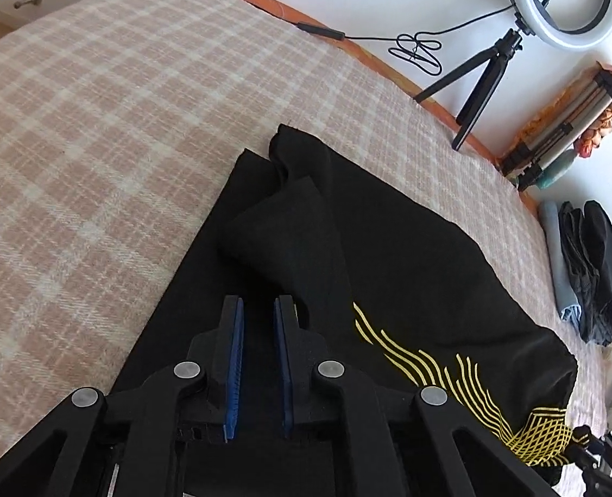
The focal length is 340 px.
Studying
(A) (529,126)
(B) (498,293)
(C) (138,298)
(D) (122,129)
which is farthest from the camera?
(A) (529,126)

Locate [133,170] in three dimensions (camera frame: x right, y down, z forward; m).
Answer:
(-0.106, -0.048, 0.183)

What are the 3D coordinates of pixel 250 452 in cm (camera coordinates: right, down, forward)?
(-2.3, 10.1, 14.0)

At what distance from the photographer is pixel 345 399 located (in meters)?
0.072

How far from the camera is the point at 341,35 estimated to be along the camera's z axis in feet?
1.303

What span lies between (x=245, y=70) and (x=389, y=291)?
23.7 cm

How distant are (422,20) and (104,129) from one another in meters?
0.481

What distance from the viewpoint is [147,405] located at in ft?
0.209

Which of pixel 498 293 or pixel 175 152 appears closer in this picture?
pixel 175 152

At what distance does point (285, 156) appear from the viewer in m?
0.225

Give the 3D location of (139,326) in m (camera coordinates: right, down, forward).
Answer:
(-0.080, 0.041, 0.148)

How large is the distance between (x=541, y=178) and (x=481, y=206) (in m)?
0.214

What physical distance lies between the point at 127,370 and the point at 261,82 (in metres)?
0.266

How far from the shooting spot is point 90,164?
170 millimetres

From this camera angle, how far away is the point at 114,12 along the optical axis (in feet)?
0.803

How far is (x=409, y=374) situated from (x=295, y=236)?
12.0 centimetres

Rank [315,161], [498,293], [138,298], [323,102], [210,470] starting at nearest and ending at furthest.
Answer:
[210,470], [138,298], [315,161], [498,293], [323,102]

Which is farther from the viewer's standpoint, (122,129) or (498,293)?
(498,293)

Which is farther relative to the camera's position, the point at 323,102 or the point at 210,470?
the point at 323,102

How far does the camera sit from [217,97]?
24.7cm

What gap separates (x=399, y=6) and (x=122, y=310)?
0.535 metres

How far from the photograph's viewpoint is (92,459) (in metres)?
0.049

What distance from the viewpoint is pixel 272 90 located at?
0.285 m
